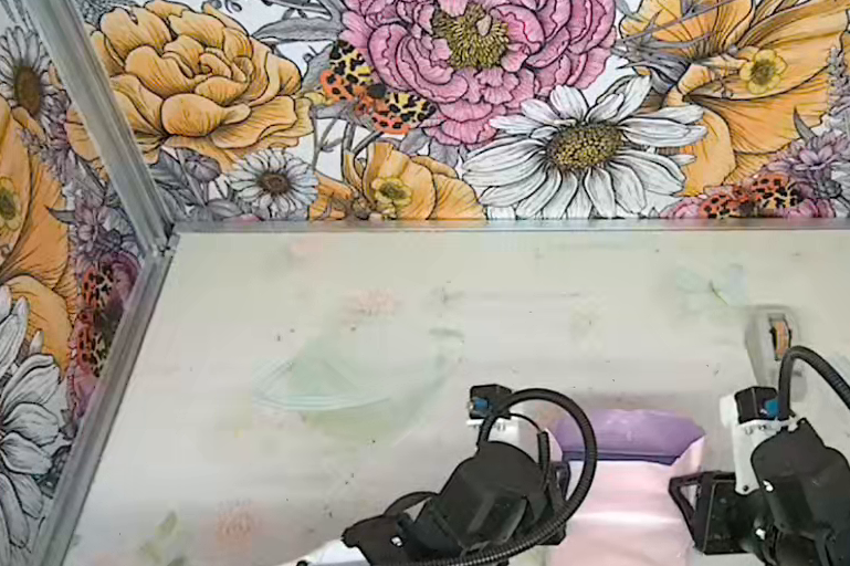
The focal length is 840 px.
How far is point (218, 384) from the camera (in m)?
1.067
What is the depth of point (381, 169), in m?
1.219
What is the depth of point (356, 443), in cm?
101.1
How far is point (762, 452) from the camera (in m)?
0.656
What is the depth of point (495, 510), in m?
0.633
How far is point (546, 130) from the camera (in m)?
1.163
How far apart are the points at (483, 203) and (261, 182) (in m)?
0.327
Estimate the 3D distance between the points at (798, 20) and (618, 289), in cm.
41.4
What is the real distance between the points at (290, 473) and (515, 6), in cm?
62.3
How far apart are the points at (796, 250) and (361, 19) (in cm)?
68.7
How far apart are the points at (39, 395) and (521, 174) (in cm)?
68.1
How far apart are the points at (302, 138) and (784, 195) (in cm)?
71.0
